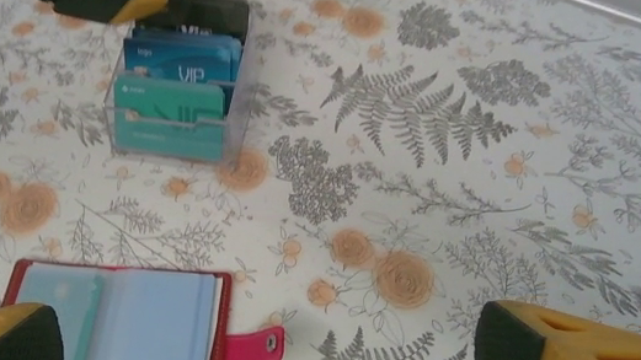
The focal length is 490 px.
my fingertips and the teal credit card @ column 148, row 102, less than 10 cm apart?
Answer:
No
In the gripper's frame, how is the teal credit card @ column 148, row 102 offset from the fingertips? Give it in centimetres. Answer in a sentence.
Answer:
Move 9.3 cm left, 6.2 cm down and 28.8 cm forward.
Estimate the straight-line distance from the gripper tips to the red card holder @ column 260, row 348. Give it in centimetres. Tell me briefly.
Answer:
Something like 22.4 cm.
